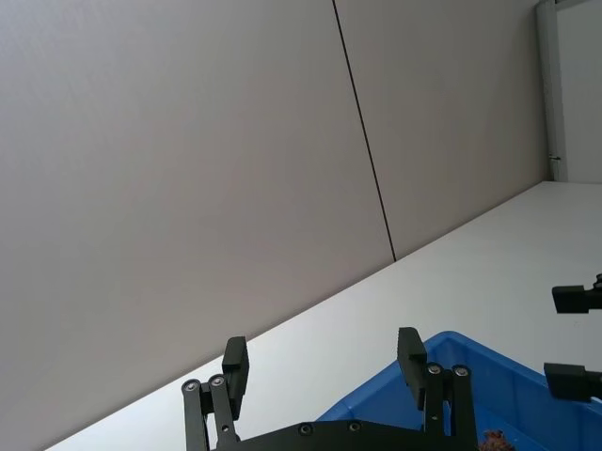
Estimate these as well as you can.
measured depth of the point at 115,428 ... 42.3 centimetres
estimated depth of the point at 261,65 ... 49.5 centimetres
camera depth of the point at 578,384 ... 18.1 centimetres
